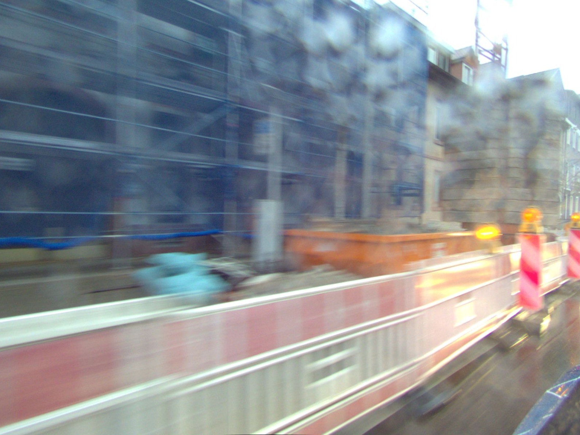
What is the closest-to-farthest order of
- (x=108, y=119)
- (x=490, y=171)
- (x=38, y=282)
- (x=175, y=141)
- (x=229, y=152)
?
(x=38, y=282) < (x=108, y=119) < (x=175, y=141) < (x=229, y=152) < (x=490, y=171)

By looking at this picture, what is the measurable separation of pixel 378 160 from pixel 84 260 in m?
12.3

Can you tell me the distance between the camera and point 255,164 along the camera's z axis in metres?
9.28

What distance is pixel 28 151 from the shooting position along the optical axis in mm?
6917

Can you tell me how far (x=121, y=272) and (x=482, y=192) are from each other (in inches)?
386

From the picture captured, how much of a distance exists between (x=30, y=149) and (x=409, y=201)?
51.8 feet

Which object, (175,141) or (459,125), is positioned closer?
(175,141)

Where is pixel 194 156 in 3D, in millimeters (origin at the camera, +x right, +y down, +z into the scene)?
(-2194, -1335, 8085)

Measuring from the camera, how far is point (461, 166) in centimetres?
1122

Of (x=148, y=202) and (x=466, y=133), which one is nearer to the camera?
(x=148, y=202)

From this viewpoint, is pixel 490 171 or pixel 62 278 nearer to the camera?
pixel 62 278

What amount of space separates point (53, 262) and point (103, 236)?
1.12 meters

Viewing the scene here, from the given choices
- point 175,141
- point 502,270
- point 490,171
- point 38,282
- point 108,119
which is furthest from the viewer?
point 490,171

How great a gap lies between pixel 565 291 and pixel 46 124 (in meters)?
11.6

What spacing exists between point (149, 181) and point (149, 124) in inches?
79.8

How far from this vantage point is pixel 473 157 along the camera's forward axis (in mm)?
10908

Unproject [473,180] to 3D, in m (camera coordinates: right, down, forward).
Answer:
(5.38, -1.05, 10.94)

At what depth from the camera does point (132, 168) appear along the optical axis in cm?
867

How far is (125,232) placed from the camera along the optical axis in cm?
854

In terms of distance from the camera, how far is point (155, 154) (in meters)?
7.44

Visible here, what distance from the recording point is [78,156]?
7.54 meters

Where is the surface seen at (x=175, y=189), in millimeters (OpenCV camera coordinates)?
(-2495, -585, 7684)

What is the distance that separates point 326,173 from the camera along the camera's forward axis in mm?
11284
